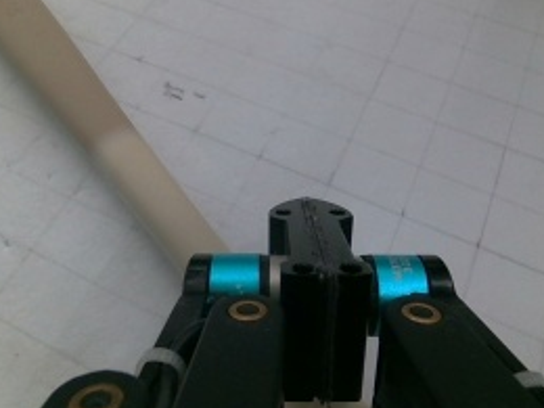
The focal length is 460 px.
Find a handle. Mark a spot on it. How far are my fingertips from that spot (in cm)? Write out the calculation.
Where the fingertips would meet: at (300, 247), depth ~ 11.4 cm
Handle: at (5, 5), depth ~ 16.7 cm
Forward = object depth - fingertip depth = 16.7 - 11.4 = 5.3 cm
Right of the fingertips ~ -10.4 cm
Down from the fingertips ~ -8.6 cm
Distance = sqrt(forward**2 + right**2 + down**2) = sqrt(5.3**2 + (-10.4)**2 + (-8.6)**2) = 14.5 cm
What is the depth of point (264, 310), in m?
0.065
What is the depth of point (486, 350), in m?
0.058
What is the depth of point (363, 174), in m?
0.145
